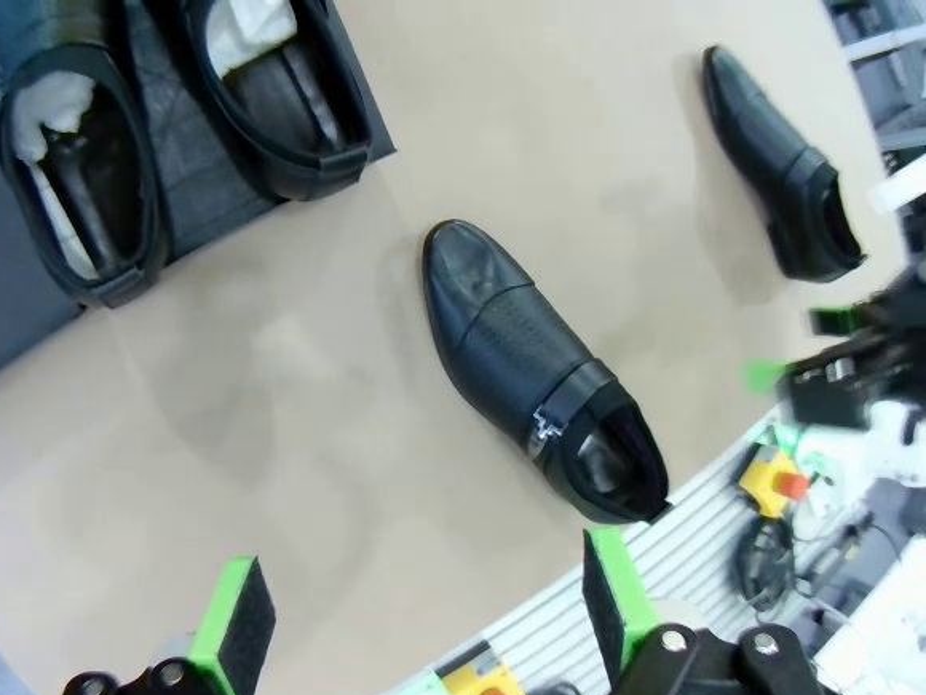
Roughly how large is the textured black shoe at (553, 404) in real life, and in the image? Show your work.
Actual size ≈ 26.2 cm
Endpoints: (423, 252), (652, 518)
Size in pixels = sqrt((652 - 423)^2 + (518 - 252)^2) = 351 px
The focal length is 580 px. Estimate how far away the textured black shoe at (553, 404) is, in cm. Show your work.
Distance from the camera = focal length * actual size / size in pixels = 580 * 26.2 / 351 = 43.3 cm
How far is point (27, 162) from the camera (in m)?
0.24
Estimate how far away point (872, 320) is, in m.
0.25
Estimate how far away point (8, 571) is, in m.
0.36
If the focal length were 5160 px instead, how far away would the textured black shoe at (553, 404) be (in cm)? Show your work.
Distance from the camera = focal length * actual size / size in pixels = 5160 * 26.2 / 351 = 385.2 cm
